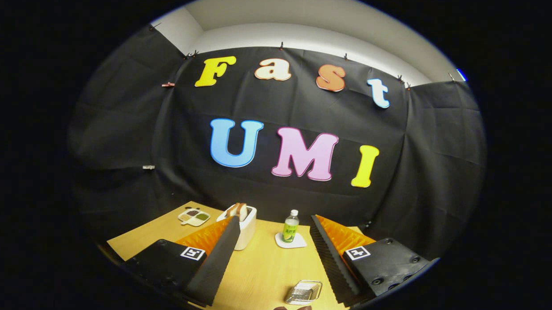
A straight line from the white toaster at (246, 225) to pixel (272, 60) would be 1.152 meters long.
Between the white toaster at (246, 225) and pixel (361, 80), the greater distance from the camera belongs to pixel (361, 80).
In this image, the depth of pixel (319, 183) is roughly 0.862 meters.
Measured from the camera, pixel (346, 65) is 0.800 meters away.
Measured in 3D, the distance from pixel (361, 80) to pixel (338, 156) is 0.695 meters.
The 3D distance between pixel (319, 183) and pixel (346, 65) comes to 1.026 meters.
The estimated depth of pixel (338, 156) from the camera is 0.846 meters.
Comparing how far pixel (311, 258) and pixel (189, 228) are from the camera, the farther is pixel (189, 228).
